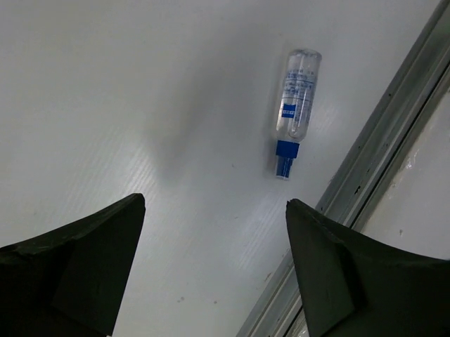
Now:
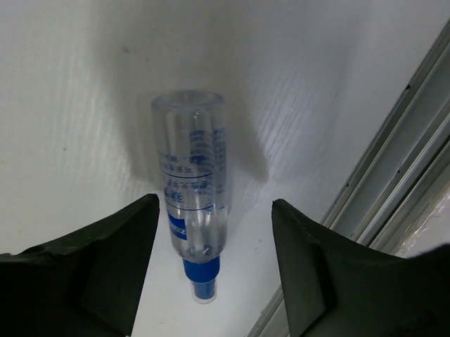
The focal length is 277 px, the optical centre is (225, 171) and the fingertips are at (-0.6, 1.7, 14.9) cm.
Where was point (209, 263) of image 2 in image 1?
[296, 144]
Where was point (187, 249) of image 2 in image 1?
[290, 127]
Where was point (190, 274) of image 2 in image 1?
[282, 151]
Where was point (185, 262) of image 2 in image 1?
[280, 142]
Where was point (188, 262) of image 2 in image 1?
[283, 141]
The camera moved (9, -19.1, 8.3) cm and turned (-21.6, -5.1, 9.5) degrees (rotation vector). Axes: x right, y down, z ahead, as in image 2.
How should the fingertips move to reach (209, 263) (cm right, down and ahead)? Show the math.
Same point in image 1: (296, 144)
Lens distortion: small
Corrected for the turn = (296, 144) rotated by (21.6, 5.1, -9.5) degrees = (318, 10)
Shift in y = 10 - 263 = -253 px
Pixels from centre = 10 - 171 = -161 px
Depth = (focal length · move down - pixels from centre · move ahead) / shift = (277 · (-19.1) - (-161) · 8.3) / (-253) = (-5290.7 - (-1336.3)) / (-253) = -3954.4 / (-253) = 15.6 cm
Right of the camera = (x - centre x) · depth / focal length = (209 - 225) · 15.6 / 277 = -0.9 cm
Down from the camera = (y - centre y) · depth / focal length = (263 - 171) · 15.6 / 277 = 5.2 cm
From the fingertips = (right, down, depth) - fingertips = (-0.9, 5.2, 15.6) - (-0.6, 1.7, 14.9) = (-0.3, 3.5, 0.7) cm
Would closing now pinch that exact spot? no
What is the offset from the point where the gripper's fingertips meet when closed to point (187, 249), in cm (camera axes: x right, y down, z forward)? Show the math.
Same point in image 1: (290, 127)
Lens distortion: small
Corrected for the turn = (290, 127) rotated by (21.6, 5.1, -9.5) degrees = (310, -11)
Shift in y = -11 - 249 = -260 px
Pixels from centre = -11 - 171 = -182 px
Depth = (focal length · move down - pixels from centre · move ahead) / shift = (277 · (-19.1) - (-182) · 8.3) / (-260) = (-5290.7 - (-1510.6)) / (-260) = -3780.1 / (-260) = 14.5 cm
Right of the camera = (x - centre x) · depth / focal length = (187 - 225) · 14.5 / 277 = -2.0 cm
Down from the camera = (y - centre y) · depth / focal length = (249 - 171) · 14.5 / 277 = 4.1 cm
From the fingertips = (right, down, depth) - fingertips = (-2.0, 4.1, 14.5) - (-0.6, 1.7, 14.9) = (-1.4, 2.4, -0.4) cm
Would closing now pinch that exact spot? maybe
